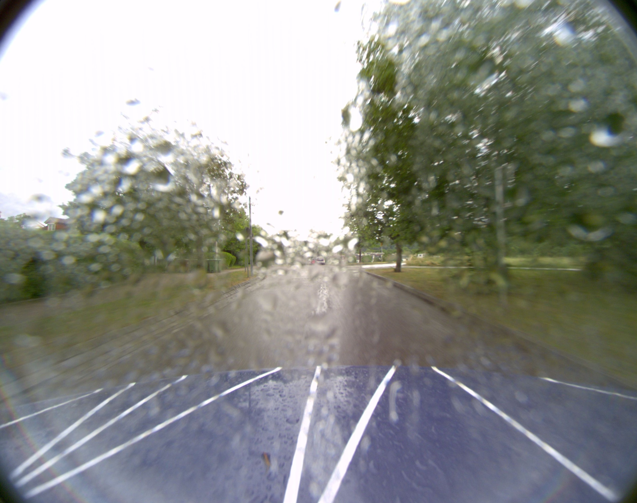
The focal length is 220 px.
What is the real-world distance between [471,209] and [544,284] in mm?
6022

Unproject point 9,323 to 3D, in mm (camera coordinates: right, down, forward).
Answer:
(-7480, 1663, 5389)

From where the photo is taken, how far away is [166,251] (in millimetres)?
30289

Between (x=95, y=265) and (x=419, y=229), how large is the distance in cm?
1270

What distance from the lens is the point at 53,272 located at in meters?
7.64

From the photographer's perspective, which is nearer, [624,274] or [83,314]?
[83,314]

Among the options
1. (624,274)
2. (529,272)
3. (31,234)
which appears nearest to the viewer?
(31,234)

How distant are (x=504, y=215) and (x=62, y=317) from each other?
436 inches

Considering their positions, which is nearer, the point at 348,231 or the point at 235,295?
the point at 235,295

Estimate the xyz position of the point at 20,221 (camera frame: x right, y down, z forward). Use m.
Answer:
(-43.88, -4.80, 32.82)

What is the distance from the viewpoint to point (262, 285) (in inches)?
451

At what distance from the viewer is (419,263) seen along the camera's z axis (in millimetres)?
21226

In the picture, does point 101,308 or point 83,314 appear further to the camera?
point 101,308

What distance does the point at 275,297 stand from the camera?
831 centimetres

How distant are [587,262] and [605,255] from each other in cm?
57

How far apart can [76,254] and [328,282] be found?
10.3m

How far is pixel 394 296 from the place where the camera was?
26.1 feet

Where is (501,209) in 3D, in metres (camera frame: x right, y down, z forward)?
(3.97, -0.97, 4.89)

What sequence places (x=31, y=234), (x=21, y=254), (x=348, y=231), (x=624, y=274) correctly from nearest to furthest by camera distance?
(x=21, y=254), (x=31, y=234), (x=624, y=274), (x=348, y=231)

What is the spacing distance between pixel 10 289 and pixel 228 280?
6.54 meters

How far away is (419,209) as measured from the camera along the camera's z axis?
7757mm

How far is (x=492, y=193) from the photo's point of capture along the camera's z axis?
5323mm

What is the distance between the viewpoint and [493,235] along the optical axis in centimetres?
527
